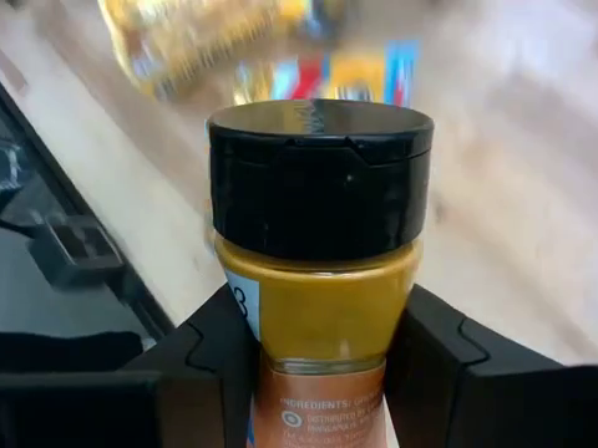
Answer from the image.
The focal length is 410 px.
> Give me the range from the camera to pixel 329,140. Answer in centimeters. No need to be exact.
Maybe 6 centimeters.
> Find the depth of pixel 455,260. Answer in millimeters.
I'd estimate 239 millimeters.
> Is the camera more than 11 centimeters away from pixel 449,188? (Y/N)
Y
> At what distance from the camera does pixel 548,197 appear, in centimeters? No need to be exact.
It's roughly 23 centimeters from the lens.
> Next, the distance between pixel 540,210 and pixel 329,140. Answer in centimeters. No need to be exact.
Roughly 21 centimeters.
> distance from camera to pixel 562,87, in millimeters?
The depth is 232 millimeters.
